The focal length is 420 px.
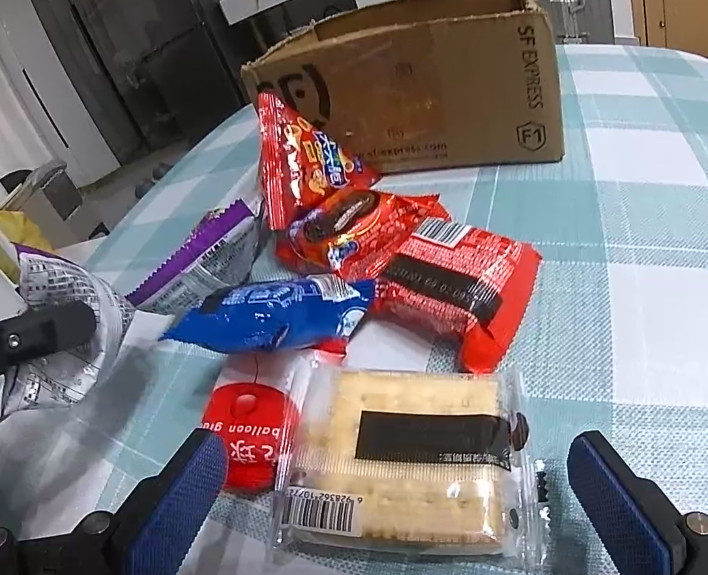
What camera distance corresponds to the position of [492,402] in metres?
0.141

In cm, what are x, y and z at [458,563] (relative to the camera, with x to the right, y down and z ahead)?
(3.4, 9.5, 11.9)

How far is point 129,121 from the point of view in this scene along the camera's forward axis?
8.710 feet

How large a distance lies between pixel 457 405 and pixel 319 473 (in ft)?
0.177

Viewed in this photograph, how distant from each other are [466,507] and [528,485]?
1.16 inches

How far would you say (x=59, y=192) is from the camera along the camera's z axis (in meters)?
1.621

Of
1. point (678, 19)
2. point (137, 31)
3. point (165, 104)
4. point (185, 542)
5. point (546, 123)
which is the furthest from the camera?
point (165, 104)

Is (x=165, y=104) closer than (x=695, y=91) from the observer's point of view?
No

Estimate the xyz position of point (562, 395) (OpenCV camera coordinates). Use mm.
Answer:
(84, 43, 151)

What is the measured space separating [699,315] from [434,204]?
16.1 cm

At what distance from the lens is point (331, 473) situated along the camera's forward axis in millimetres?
128

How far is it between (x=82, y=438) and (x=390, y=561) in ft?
0.748

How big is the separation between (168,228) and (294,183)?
22.1 cm

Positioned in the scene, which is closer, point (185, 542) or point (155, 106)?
point (185, 542)

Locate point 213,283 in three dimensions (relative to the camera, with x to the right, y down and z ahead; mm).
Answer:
(-84, -3, 242)

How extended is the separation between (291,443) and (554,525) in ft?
0.331

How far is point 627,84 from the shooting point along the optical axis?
0.333 m

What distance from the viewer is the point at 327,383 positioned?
0.502ft

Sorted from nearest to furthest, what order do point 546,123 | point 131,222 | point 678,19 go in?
point 546,123 → point 131,222 → point 678,19

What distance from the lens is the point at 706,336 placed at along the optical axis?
0.138 meters

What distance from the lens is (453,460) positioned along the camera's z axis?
12.6 centimetres

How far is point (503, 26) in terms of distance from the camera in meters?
0.207

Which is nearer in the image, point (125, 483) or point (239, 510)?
point (239, 510)
